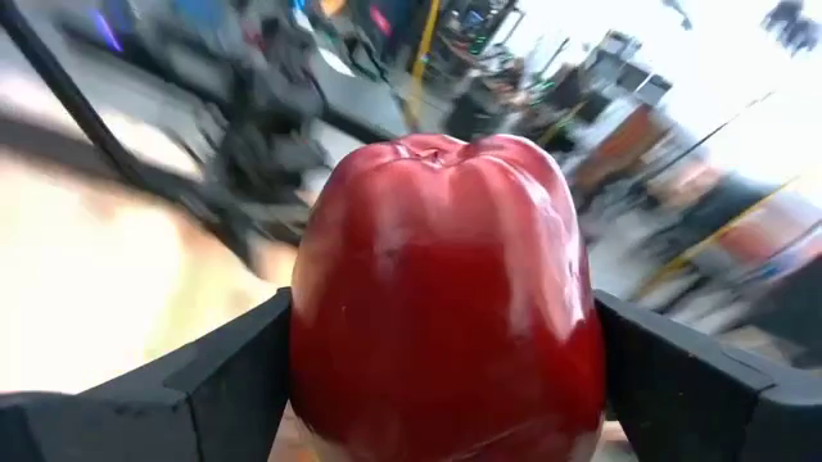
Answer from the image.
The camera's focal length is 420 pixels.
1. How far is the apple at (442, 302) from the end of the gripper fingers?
4 cm
